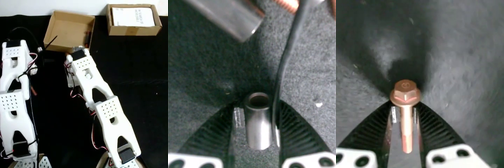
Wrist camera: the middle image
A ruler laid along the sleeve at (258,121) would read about 4.2 cm.
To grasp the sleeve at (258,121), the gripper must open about 1.7 cm.
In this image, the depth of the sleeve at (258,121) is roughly 11.8 cm.
